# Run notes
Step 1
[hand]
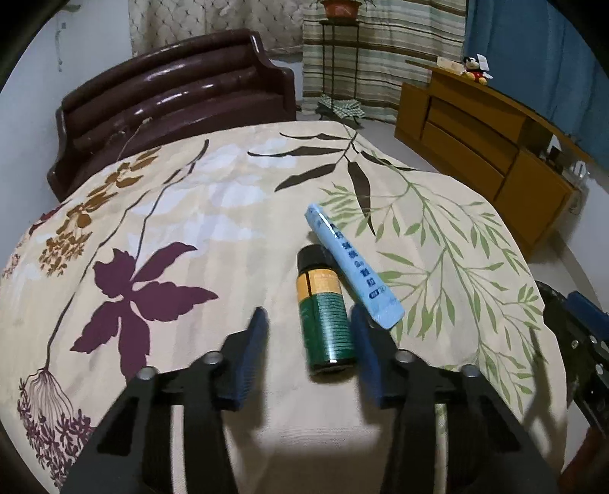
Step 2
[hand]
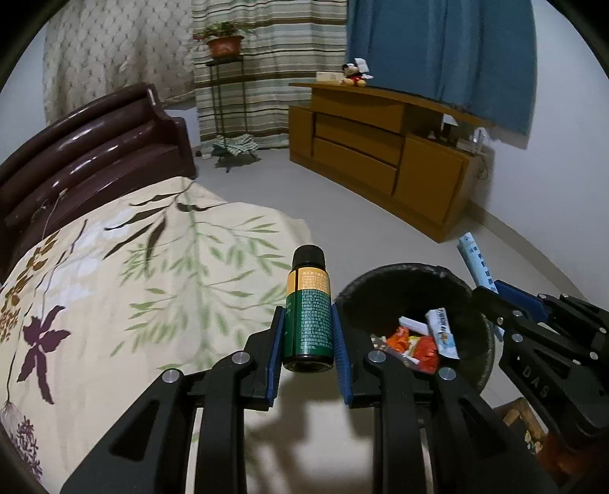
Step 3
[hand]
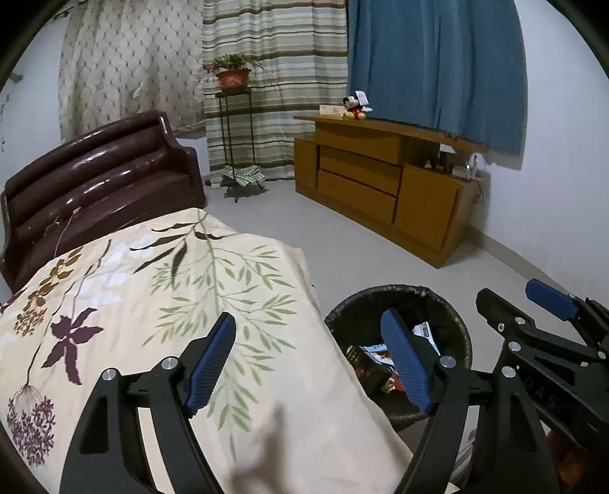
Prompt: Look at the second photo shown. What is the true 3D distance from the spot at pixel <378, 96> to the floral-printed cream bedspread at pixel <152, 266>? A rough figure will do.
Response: ~1204 millimeters

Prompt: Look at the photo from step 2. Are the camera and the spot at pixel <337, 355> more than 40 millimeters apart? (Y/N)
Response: Y

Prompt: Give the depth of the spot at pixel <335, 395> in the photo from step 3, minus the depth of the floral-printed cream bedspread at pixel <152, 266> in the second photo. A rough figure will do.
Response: -40 millimeters

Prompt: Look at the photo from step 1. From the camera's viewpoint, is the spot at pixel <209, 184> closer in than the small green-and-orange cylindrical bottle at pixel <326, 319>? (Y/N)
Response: N

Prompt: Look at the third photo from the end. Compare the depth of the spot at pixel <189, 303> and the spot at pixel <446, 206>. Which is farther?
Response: The spot at pixel <446, 206>

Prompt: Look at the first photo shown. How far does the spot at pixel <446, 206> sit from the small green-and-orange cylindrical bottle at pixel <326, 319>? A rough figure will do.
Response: ~163 millimeters

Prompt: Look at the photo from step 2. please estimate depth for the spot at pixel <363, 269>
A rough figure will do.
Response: ~1019 millimeters

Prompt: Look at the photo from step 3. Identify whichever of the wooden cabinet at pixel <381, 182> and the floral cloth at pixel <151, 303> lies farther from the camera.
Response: The wooden cabinet

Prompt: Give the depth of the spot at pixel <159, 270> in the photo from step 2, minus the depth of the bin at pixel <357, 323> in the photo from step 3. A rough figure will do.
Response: -202 millimeters

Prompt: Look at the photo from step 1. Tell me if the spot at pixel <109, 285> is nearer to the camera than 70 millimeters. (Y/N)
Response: N

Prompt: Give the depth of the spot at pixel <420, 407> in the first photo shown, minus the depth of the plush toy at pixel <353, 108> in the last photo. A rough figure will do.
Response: -1285 millimeters

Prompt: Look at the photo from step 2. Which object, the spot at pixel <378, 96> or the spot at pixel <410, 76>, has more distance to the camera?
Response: The spot at pixel <410, 76>

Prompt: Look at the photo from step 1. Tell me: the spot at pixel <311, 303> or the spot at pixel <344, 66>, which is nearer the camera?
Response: The spot at pixel <311, 303>

